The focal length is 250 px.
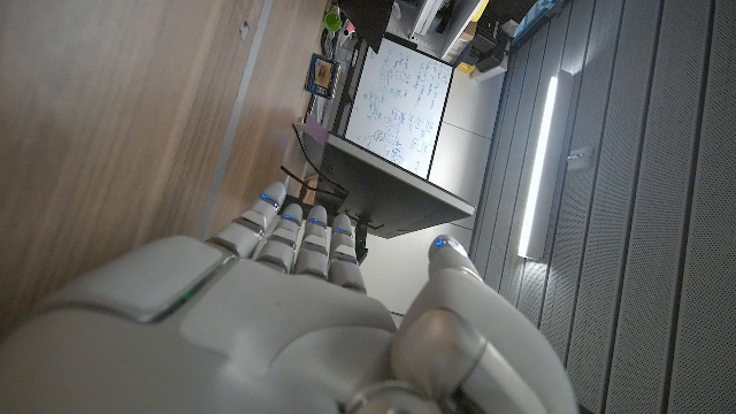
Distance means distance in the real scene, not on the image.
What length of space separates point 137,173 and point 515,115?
2697 mm

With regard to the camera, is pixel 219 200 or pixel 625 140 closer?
pixel 219 200

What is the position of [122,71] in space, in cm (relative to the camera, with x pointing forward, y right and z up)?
(12.4, -11.7, 6.3)

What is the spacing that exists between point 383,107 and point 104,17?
2.134m

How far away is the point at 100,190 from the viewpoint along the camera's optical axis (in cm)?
12.9

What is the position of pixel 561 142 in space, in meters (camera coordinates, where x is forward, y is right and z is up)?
(1.732, 1.349, 0.447)

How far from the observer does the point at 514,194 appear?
2.032 m

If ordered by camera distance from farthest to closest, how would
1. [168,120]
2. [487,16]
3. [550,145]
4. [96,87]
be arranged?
[487,16], [550,145], [168,120], [96,87]

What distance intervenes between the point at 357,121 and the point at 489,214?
1376mm

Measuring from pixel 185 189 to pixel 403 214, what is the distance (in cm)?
56.6

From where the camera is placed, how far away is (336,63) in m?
0.704

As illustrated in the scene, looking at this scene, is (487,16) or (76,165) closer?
(76,165)

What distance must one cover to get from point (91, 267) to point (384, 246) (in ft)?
7.270

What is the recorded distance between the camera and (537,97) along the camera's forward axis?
81.30 inches

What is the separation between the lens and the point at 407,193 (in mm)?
600

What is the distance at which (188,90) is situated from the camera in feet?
0.577

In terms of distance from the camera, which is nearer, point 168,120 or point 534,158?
point 168,120

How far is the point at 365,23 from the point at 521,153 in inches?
70.51

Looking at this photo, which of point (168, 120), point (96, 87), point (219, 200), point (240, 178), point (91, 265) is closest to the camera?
point (96, 87)

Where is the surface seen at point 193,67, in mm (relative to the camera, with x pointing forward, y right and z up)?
(176, -117, 93)

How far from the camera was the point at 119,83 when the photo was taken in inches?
4.86

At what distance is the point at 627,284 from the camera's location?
3.918ft

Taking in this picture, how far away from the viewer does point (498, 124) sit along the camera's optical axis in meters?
2.465
